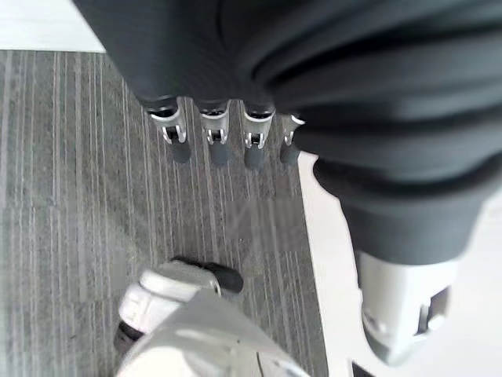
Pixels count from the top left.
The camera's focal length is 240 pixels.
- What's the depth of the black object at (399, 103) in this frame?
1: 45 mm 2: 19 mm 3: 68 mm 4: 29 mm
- 1
